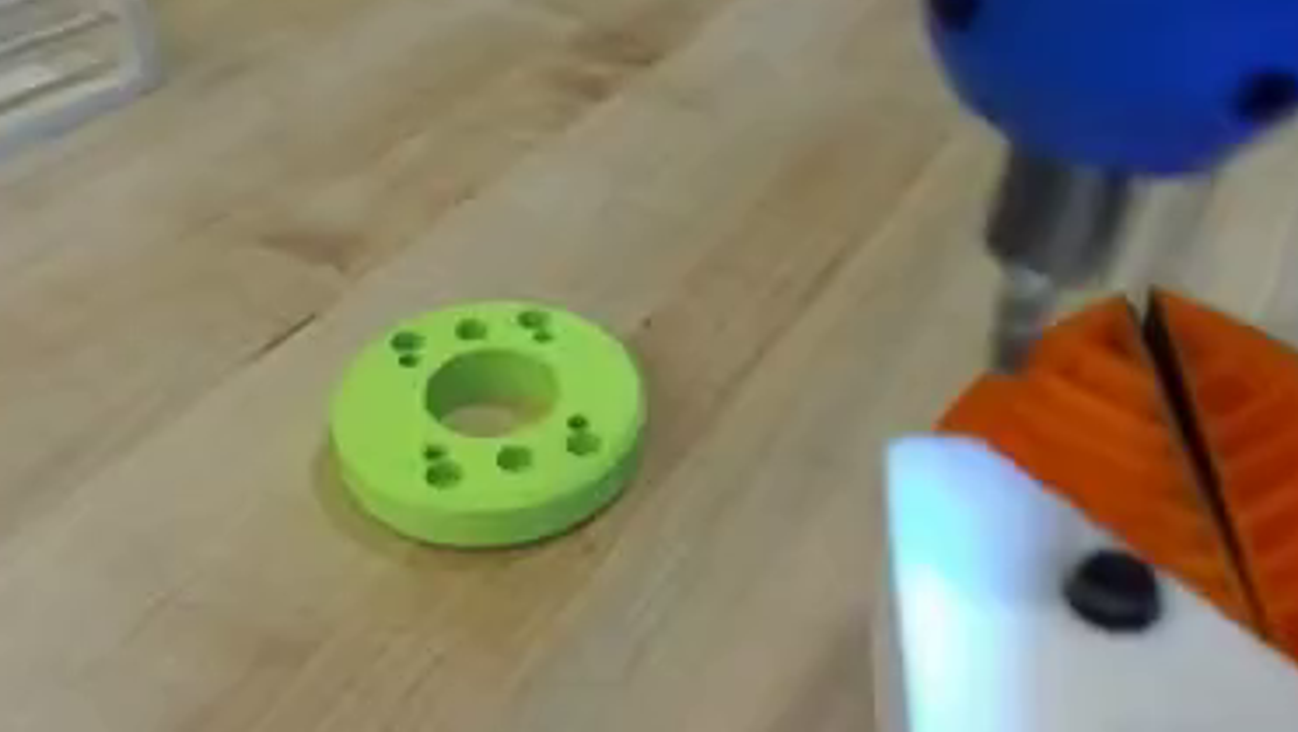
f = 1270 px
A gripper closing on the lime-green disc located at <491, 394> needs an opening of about 8.5 cm.
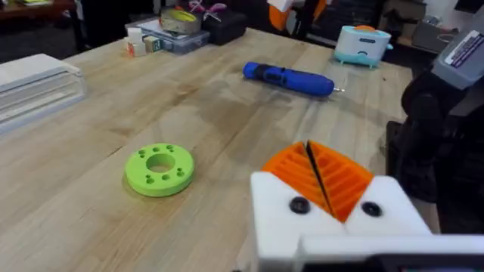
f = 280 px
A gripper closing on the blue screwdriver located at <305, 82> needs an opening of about 4.1 cm.
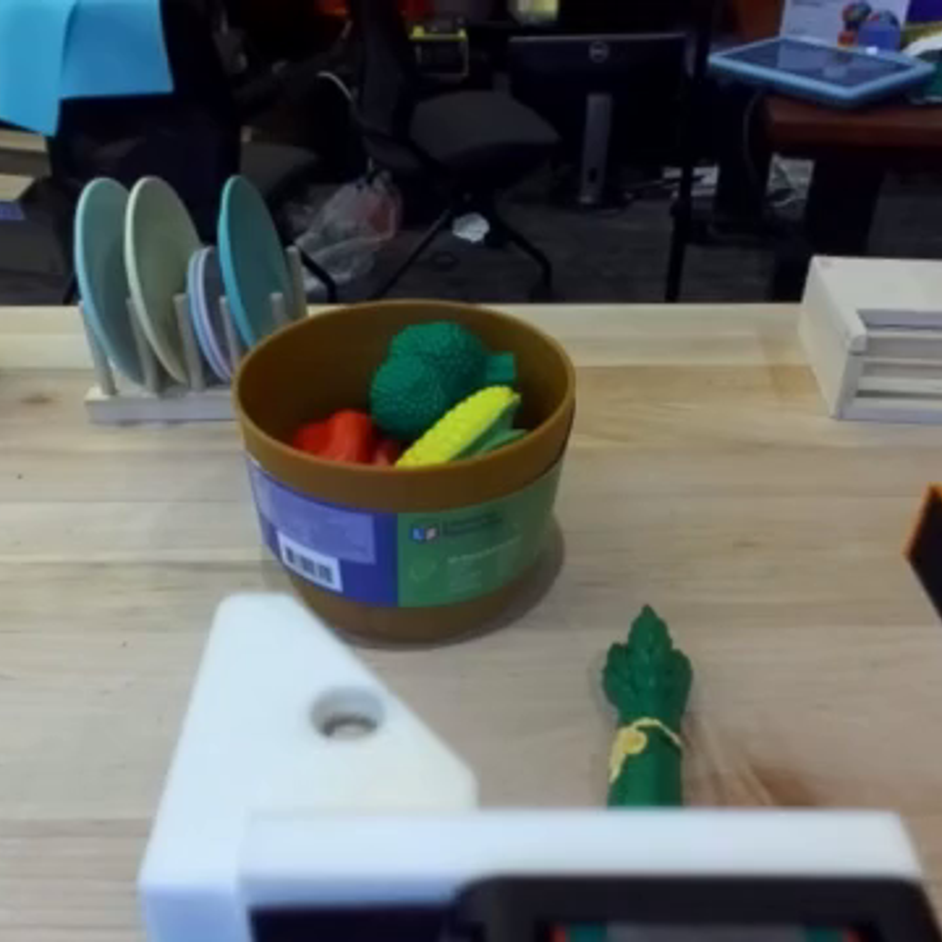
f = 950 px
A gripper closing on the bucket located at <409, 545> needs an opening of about 12.0 cm.
